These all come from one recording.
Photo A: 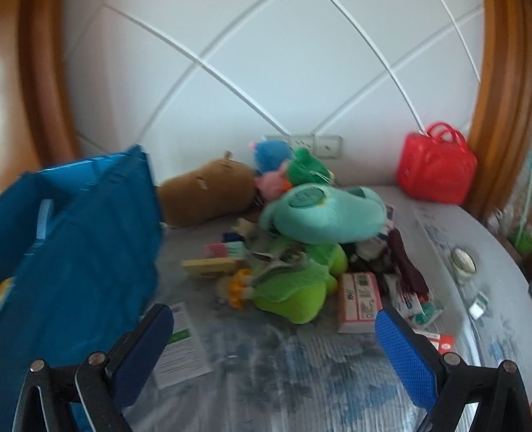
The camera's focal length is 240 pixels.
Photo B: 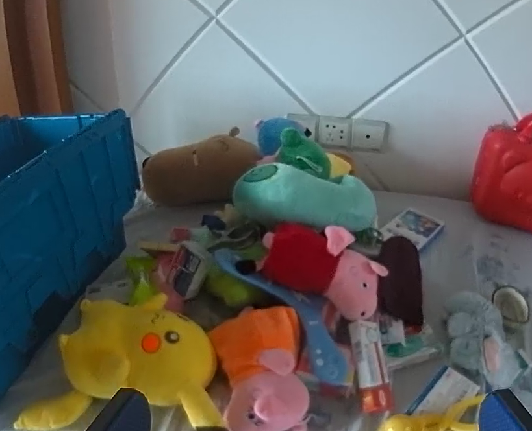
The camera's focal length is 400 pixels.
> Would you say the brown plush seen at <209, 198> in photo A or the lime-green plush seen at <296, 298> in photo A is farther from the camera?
The brown plush
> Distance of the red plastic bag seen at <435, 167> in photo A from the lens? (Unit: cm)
66.5 centimeters
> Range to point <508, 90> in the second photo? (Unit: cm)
83.5 centimeters
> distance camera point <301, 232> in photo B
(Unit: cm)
58.1 centimeters
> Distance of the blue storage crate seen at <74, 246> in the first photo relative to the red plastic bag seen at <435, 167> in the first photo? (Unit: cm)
92.8 centimeters
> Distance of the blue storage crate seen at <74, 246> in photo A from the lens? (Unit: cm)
21.0 centimeters
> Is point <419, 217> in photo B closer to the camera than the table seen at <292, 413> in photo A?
No
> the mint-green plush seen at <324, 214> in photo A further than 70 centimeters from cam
No
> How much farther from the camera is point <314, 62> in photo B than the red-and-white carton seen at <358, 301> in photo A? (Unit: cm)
52.2 centimeters
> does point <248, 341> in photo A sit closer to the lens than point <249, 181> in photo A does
Yes
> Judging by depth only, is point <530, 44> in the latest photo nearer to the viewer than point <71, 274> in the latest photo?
No
